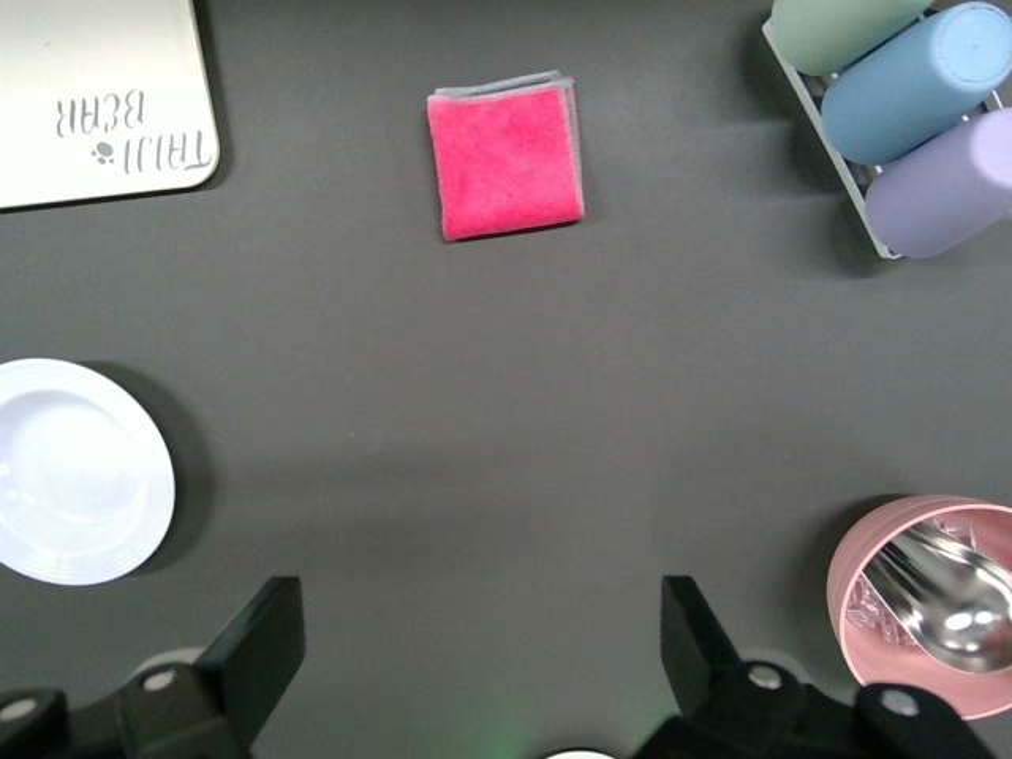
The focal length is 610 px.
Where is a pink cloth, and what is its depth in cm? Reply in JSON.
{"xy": [503, 135], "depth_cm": 50.6}
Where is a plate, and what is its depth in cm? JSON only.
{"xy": [86, 465], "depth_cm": 58.5}
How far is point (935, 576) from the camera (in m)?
0.526
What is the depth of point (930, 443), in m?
0.557
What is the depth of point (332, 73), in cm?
51.5
